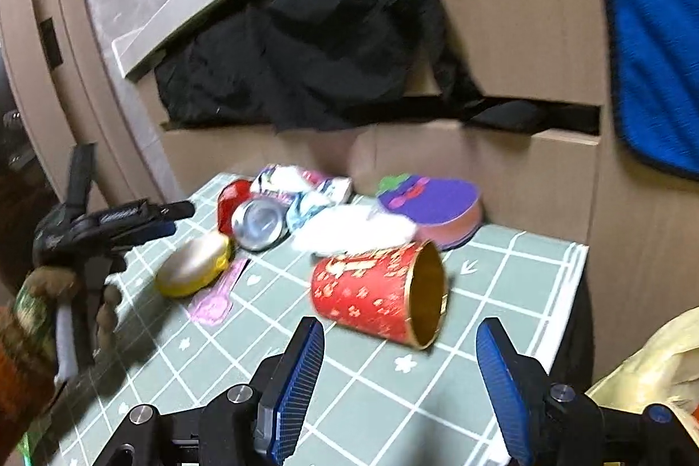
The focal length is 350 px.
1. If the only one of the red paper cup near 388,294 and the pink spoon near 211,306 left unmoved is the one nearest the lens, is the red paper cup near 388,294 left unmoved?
yes
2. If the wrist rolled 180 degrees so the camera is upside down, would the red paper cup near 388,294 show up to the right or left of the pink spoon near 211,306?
left
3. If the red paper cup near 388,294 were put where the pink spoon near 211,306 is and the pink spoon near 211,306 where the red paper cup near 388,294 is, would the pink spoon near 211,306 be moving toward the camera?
yes
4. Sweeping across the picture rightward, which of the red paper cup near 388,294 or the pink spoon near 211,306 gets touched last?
the red paper cup
